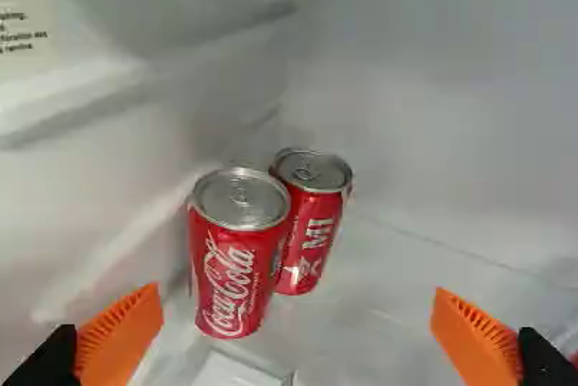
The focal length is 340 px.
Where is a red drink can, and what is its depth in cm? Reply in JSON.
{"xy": [317, 178], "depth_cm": 21.9}
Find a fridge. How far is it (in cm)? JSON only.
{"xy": [511, 42], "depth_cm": 27.3}
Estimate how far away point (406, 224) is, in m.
0.388
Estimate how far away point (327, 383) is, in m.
0.257
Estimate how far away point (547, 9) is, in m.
0.256
